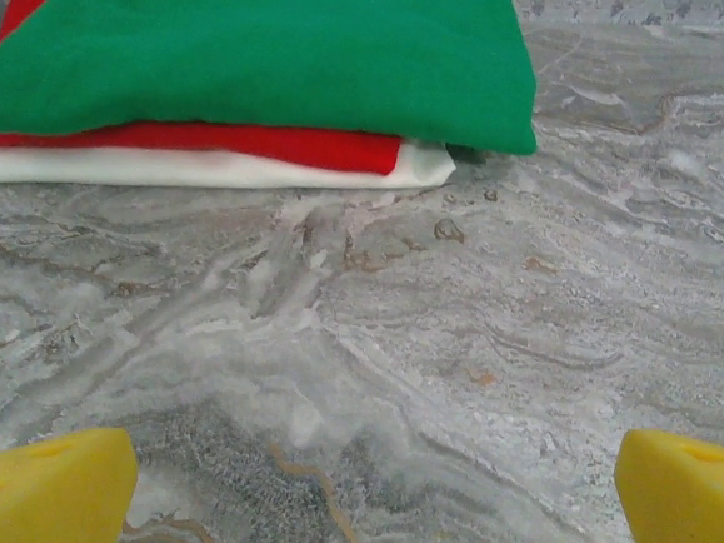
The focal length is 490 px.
How far does point (145, 407) lie from the point of view of this shot in mm? Leave out the unit. 173
Distance from camera: which is greater, point (65, 379) or point (694, 88)? point (694, 88)
In this picture, how far from the camera is point (548, 173) in mm? Leave out the unit. 252
How far from the camera would you say point (274, 23) is in mm? Leave out the unit. 221
i need the depth for point (205, 165)
(Unit: mm) Leave out the unit. 240
